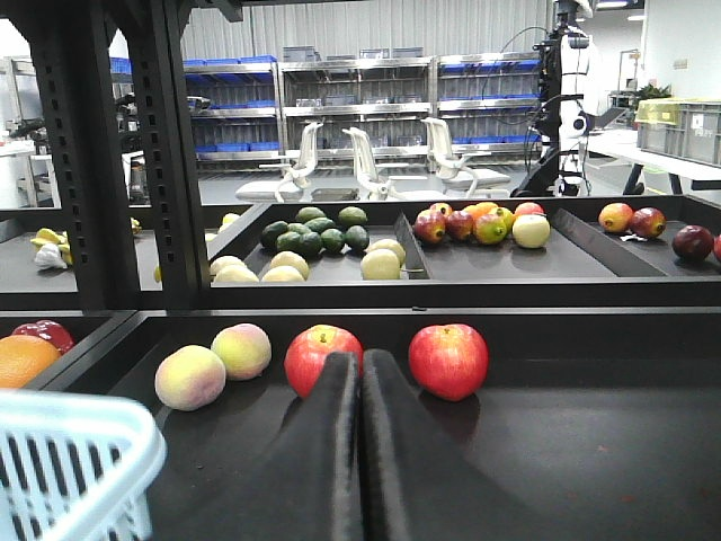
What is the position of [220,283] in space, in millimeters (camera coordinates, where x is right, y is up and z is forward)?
(-225, -48, 924)

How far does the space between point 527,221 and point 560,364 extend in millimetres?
593

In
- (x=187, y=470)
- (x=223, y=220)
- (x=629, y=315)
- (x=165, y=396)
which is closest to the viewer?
(x=187, y=470)

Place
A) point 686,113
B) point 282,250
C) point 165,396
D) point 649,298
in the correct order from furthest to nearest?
point 686,113
point 282,250
point 649,298
point 165,396

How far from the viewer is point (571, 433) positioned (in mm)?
613

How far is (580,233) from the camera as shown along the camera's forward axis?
1340mm

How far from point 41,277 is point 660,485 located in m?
1.221

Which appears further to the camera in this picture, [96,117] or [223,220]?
[223,220]

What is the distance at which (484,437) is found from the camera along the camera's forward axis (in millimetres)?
611

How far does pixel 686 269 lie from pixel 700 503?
0.746 metres

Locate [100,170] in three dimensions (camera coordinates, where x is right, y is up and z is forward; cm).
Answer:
(-37.5, 12.4, 82.7)

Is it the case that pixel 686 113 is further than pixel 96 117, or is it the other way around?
pixel 686 113

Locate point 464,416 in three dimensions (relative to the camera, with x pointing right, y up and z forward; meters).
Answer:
(0.127, -0.190, 0.654)

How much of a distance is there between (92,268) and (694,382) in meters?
0.840

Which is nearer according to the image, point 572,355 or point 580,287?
point 572,355

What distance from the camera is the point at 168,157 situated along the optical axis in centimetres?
78.1

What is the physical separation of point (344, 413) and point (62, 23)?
0.846 meters

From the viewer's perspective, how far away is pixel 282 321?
796 mm

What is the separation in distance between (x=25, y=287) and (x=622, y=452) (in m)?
1.139

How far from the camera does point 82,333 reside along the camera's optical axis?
2.732ft

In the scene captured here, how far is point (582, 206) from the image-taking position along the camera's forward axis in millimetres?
1512

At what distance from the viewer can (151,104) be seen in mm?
761

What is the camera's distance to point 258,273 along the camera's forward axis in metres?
1.219
